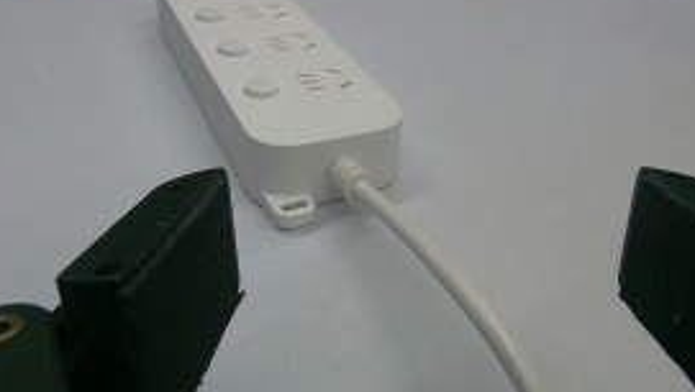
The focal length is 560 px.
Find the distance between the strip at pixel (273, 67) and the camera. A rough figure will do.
10 in.
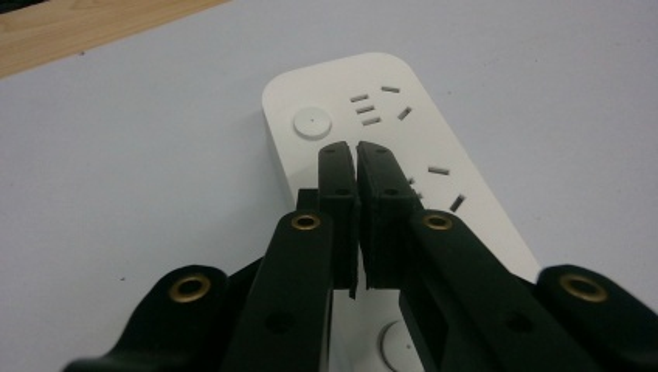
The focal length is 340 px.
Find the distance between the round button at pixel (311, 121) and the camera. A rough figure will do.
5 in.
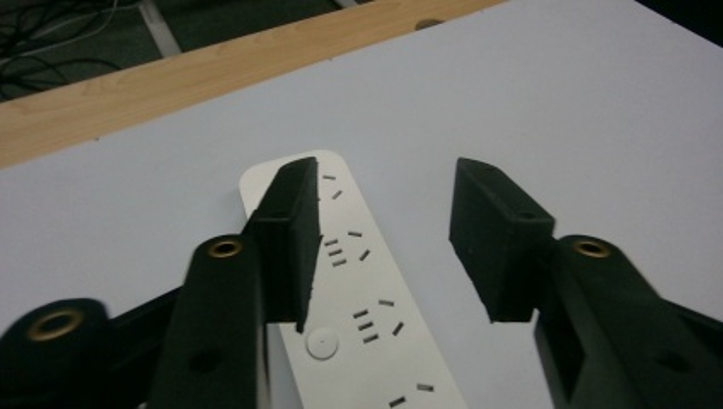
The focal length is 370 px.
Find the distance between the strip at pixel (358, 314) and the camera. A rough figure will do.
7 in.
